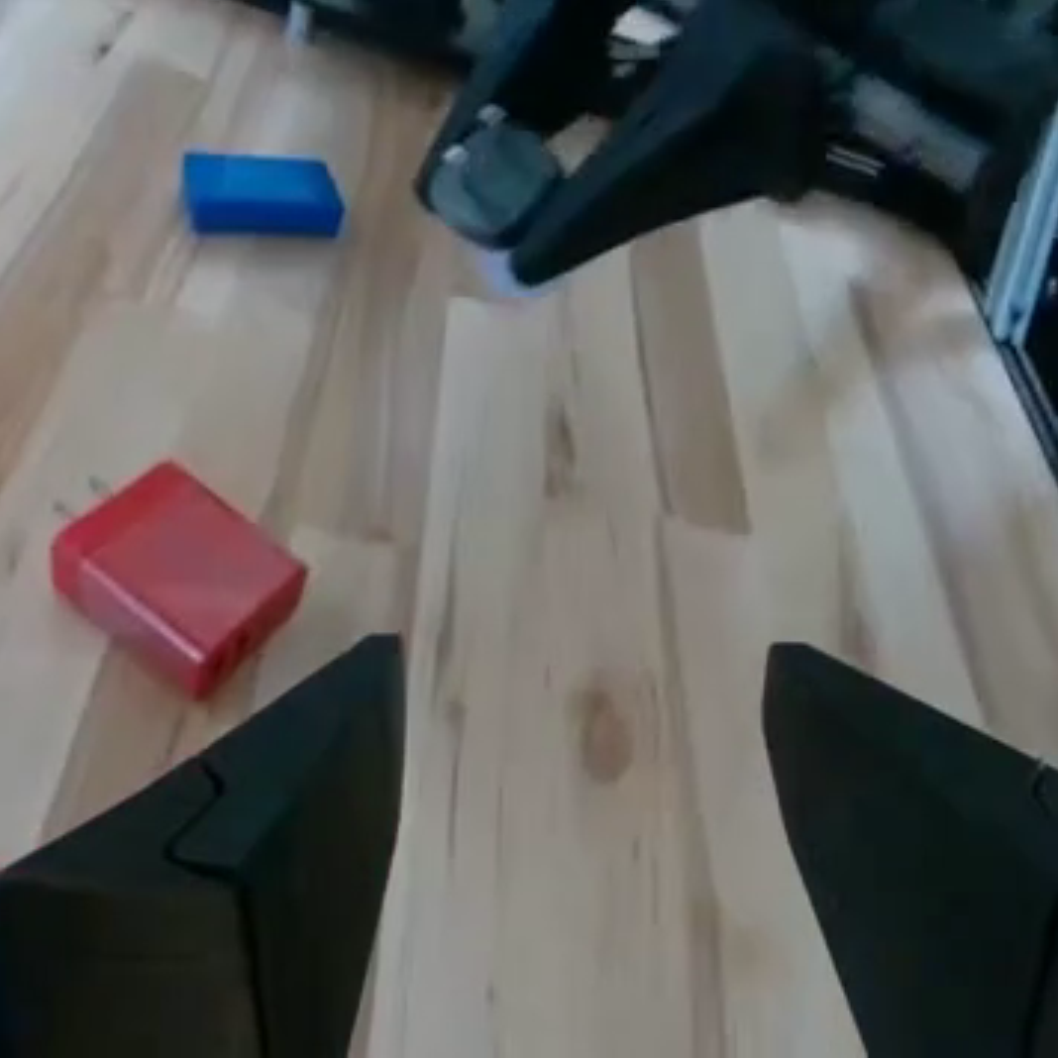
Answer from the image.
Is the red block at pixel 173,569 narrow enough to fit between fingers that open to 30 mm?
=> Nope
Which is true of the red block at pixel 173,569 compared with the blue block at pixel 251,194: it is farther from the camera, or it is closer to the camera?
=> Closer
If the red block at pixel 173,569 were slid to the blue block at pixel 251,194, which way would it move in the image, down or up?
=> Up
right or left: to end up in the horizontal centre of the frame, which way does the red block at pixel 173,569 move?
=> Right
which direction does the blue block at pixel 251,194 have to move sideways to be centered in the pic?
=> Right
